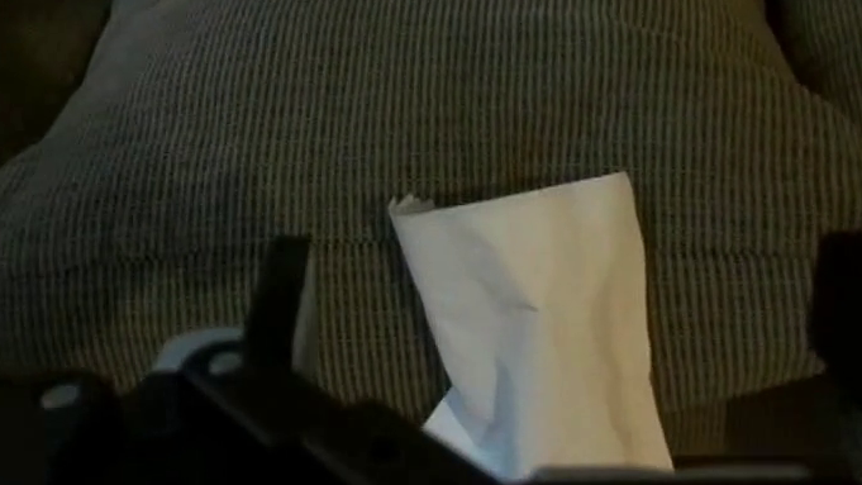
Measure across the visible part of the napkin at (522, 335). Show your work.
Real size ≈ 10.8 cm
Edge pixels: (435, 346), (646, 320)
Size in pixels = √((646 − 435)² + (346 − 320)²) = 213 px
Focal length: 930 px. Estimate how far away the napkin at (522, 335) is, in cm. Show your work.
Depth = focal length × real size ÷ size in pixels = 930 × 10.8 ÷ 213 = 47.2 cm
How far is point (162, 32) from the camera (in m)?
0.61
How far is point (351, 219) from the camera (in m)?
0.49
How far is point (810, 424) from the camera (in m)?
0.59
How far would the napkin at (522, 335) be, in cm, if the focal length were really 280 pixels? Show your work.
Depth = focal length × real size ÷ size in pixels = 280 × 10.8 ÷ 213 = 14.2 cm
